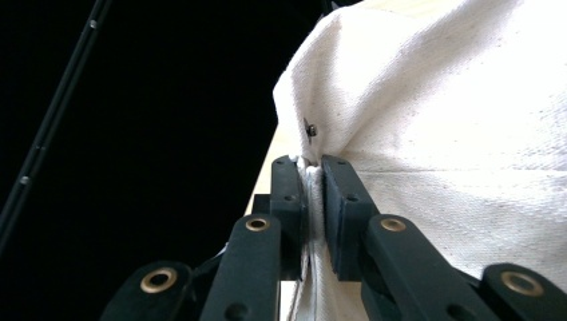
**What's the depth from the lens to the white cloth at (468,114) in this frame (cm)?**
15.2cm

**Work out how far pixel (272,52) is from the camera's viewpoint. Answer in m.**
1.200m

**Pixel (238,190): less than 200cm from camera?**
yes

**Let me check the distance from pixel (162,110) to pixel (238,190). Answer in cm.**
44.7cm

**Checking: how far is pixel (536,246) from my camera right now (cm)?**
12.7cm

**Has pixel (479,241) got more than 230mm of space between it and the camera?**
no

